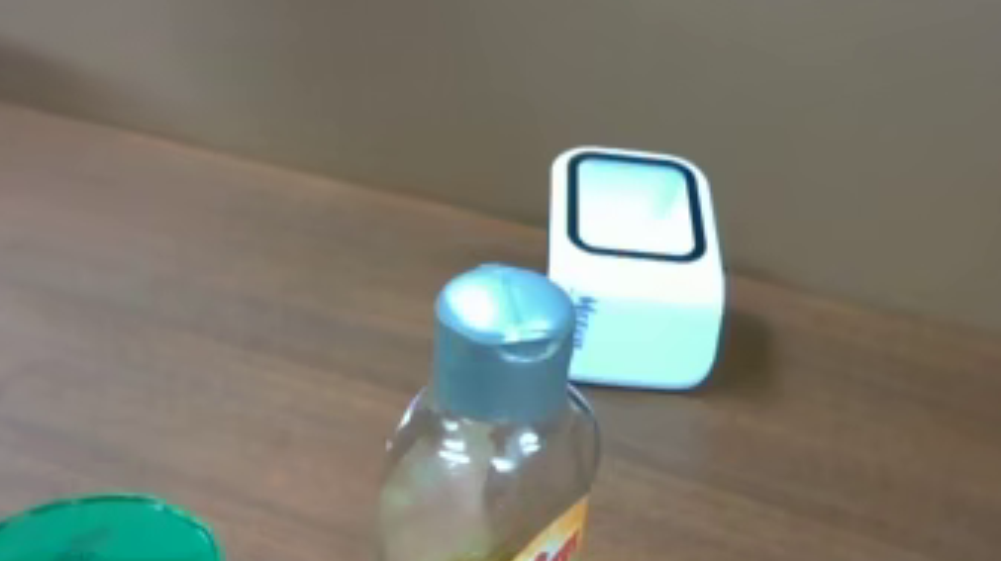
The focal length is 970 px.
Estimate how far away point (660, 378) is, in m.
0.49
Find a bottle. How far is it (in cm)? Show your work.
Position in the image: (497, 440)
Opposite edges: (381, 529), (578, 559)
Span in the image = sqrt((578 - 381)^2 + (559 - 529)^2) = 199 px
Physical span ≈ 4.6 cm
Distance from the camera = focal length * physical span / span in the image = 970 * 4.6 / 199 = 22.4 cm
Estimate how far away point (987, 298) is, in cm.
59.6
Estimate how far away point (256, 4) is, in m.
0.66
